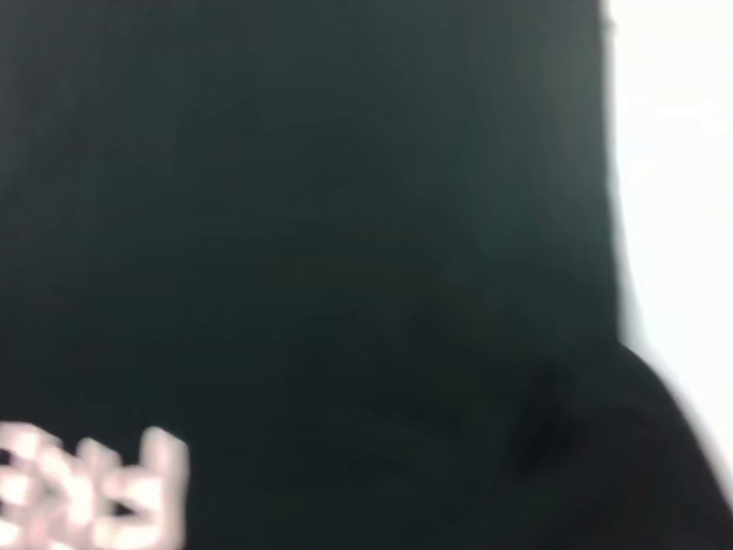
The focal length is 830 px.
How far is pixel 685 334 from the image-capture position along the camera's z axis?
287 millimetres

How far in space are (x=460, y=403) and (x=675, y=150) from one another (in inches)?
4.85

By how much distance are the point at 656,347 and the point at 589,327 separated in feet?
0.08

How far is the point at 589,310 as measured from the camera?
299 mm

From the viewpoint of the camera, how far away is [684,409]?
27.0cm

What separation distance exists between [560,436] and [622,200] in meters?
0.09

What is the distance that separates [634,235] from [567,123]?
0.182 ft

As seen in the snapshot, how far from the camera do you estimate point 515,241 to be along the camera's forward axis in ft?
1.05

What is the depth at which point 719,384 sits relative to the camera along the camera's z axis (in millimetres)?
270

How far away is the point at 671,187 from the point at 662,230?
0.057 ft

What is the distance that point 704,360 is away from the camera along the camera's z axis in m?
0.28

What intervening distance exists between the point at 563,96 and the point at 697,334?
0.11m

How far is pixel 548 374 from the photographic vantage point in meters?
0.29

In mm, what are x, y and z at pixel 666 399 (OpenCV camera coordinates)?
(98, 41, 273)

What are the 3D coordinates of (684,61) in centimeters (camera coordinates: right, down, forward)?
(12.3, -8.3, 32.9)

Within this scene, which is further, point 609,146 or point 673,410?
point 609,146

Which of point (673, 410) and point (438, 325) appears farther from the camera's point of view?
point (438, 325)

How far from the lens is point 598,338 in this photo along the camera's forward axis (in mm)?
293

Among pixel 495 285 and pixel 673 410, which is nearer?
pixel 673 410

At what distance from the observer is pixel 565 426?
28.4 cm

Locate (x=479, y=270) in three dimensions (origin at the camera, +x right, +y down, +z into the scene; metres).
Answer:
(0.043, -0.002, 0.320)
